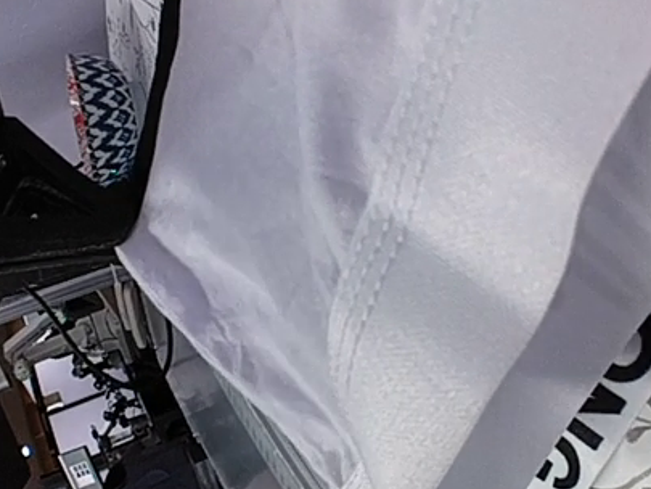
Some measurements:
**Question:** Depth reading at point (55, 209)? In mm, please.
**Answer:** 210

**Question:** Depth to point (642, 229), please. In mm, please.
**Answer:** 82

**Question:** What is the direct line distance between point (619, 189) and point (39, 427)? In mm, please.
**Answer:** 4718

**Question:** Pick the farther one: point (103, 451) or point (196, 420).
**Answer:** point (103, 451)

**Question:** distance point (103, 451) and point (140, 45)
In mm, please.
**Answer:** 3567

